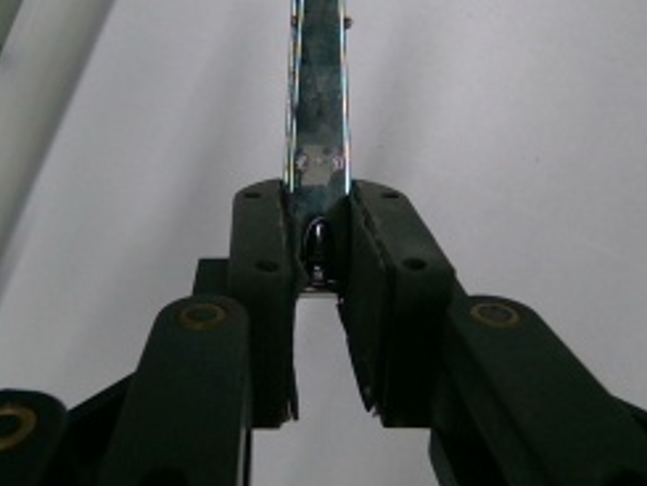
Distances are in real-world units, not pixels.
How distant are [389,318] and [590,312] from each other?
0.354ft

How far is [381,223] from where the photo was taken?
0.283ft

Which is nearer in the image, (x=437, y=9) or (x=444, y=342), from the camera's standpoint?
(x=444, y=342)

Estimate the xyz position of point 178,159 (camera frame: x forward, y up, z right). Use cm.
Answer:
(14.6, 2.2, -3.8)

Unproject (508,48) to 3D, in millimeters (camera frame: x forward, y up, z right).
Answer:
(154, 51, 49)

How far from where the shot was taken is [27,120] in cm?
14.0

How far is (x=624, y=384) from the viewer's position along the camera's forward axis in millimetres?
166

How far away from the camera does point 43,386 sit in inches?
5.74

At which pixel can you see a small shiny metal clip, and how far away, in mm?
(315, 75), 92 mm

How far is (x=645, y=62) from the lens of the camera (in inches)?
6.26

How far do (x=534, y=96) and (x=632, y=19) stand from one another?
3.4cm

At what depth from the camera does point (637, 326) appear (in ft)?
0.540

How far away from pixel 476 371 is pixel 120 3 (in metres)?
0.127

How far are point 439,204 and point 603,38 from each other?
62mm

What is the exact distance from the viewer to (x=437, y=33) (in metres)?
0.152

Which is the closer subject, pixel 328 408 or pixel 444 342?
pixel 444 342

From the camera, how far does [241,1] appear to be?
0.145 meters
